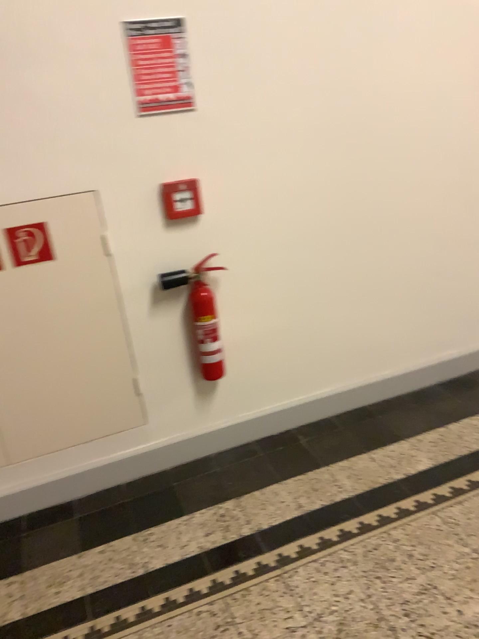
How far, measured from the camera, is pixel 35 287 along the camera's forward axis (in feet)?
6.41

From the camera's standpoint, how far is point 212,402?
2.36 m

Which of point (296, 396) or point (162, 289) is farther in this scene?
point (296, 396)

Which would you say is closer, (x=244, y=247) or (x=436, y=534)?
(x=436, y=534)

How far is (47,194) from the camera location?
1.87 m

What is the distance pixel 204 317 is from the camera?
2141mm

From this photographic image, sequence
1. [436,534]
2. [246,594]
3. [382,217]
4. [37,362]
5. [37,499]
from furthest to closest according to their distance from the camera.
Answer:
[382,217]
[37,499]
[37,362]
[436,534]
[246,594]

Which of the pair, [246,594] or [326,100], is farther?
[326,100]

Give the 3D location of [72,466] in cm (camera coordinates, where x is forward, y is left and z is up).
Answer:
(221, 69, -64)

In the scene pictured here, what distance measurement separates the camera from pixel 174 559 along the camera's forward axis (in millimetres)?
1859

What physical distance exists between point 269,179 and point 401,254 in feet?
2.47

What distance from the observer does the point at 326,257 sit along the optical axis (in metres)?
2.33

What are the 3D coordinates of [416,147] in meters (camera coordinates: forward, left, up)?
(2.31, -0.77, 0.72)

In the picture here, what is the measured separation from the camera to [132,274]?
2061mm

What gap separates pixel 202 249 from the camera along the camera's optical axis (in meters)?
2.14

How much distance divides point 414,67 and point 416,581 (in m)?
1.93

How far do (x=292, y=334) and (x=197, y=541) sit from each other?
0.95 meters

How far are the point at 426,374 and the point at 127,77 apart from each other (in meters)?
1.95

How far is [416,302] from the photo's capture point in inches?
101

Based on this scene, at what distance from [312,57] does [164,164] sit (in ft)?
2.31

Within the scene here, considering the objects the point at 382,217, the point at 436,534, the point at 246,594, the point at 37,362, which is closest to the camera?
the point at 246,594

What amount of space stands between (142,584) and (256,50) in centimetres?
192

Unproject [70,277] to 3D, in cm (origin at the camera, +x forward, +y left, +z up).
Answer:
(198, 63, 13)
